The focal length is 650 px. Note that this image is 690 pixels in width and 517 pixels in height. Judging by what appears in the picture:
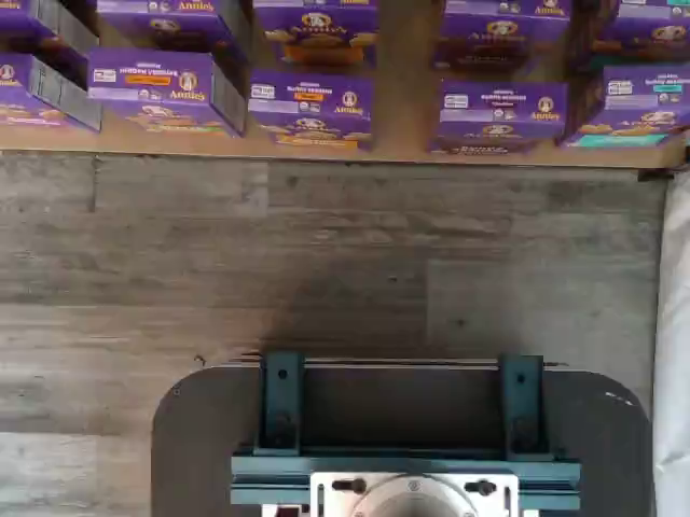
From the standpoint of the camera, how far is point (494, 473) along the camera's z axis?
23.25 inches

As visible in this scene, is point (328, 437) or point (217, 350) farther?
point (217, 350)

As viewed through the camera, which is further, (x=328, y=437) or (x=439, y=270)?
(x=439, y=270)

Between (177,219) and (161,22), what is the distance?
0.332m

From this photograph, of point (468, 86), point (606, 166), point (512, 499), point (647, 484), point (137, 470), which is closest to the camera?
point (512, 499)

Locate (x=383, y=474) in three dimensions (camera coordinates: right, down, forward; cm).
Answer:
(2.6, 18.5, 59.0)

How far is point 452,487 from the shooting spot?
1.917 feet

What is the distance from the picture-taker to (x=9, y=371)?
3.341 feet

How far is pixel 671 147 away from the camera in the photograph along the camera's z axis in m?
0.917

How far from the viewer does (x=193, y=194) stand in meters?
1.008

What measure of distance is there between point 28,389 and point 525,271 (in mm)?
790

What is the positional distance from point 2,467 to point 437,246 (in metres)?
0.759

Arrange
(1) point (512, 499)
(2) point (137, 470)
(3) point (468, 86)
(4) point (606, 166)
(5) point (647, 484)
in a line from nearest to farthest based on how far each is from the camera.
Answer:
(1) point (512, 499)
(5) point (647, 484)
(3) point (468, 86)
(4) point (606, 166)
(2) point (137, 470)

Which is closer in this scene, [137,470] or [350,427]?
[350,427]

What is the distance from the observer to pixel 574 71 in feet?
2.948

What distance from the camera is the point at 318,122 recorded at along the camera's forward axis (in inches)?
29.61

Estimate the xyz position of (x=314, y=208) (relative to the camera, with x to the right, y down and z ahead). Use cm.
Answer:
(-6.2, -9.6, 100.4)

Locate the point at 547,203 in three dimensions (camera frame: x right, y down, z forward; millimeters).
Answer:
(294, -103, 995)

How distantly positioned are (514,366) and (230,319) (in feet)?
1.670

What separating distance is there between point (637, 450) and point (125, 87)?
26.14 inches

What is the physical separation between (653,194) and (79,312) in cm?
89.8

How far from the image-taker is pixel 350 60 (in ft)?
2.942

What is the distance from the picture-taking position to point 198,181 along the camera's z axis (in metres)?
1.008
